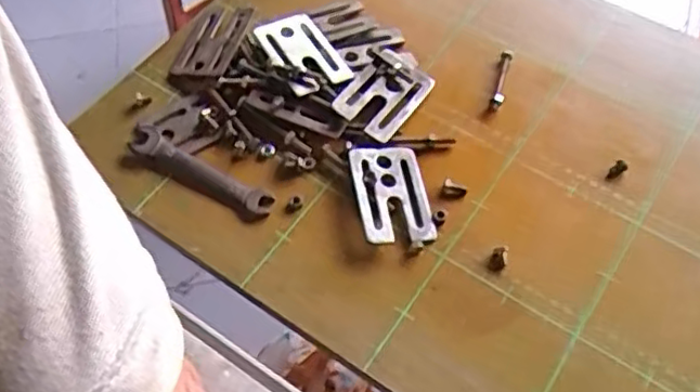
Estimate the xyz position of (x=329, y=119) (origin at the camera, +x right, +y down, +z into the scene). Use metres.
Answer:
(-0.015, -0.058, 0.529)

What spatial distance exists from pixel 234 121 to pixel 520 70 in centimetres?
23.9

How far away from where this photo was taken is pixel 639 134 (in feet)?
1.736

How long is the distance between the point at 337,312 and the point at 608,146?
0.796 ft

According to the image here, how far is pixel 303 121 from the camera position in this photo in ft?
1.746

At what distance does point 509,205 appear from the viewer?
508mm

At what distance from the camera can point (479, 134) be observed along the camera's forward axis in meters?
0.544

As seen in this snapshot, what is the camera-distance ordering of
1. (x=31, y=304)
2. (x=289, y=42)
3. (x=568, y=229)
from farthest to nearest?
1. (x=289, y=42)
2. (x=568, y=229)
3. (x=31, y=304)

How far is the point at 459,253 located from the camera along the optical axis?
48.7 cm

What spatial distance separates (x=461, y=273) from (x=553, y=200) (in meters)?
0.092

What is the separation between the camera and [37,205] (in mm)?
189

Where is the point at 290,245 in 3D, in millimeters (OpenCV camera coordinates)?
(-42, 35, 500)

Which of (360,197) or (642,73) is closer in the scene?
(360,197)

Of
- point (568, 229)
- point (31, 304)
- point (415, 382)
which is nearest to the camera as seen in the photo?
point (31, 304)

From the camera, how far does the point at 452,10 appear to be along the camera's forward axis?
62.4 centimetres

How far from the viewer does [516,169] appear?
522mm

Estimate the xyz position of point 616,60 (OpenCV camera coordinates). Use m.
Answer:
(0.223, -0.114, 0.576)

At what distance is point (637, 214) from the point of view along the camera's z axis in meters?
0.497

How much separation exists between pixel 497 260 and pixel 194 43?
12.32 inches

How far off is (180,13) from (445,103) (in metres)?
1.129

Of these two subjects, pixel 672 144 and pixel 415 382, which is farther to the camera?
pixel 672 144

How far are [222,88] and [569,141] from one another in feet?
0.900

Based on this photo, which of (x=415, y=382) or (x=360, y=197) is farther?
(x=360, y=197)
